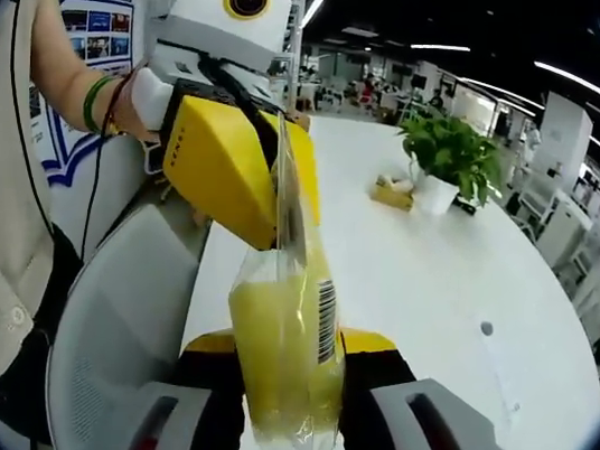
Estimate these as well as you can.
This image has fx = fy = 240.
Prompt: What's the distance between the spot at 170,283 and the spot at 223,242 (centimetres)? Answer in a sentence.
Response: The vector from the spot at 170,283 to the spot at 223,242 has a length of 16.8 cm.

Prompt: How far is the spot at 125,147 from me, looking through this camera (centimetres)? Answer in a sentence.
Response: The estimated depth of the spot at 125,147 from the camera is 160.0 cm.

Prompt: Is it the case that the spot at 463,301 is closer to the camera than the spot at 410,76? (yes/no)
Response: yes

Prompt: Camera-to-spot at 223,242 range (centimetres)? Answer in a sentence.
Response: Along the camera's viewing axis, the spot at 223,242 is 51.4 cm out.

Prompt: How far do you reckon the spot at 382,250 is from the spot at 410,76 (centimetres)? Answer in a sentence.
Response: Going straight from the spot at 382,250 to the spot at 410,76 covers 593.3 cm.

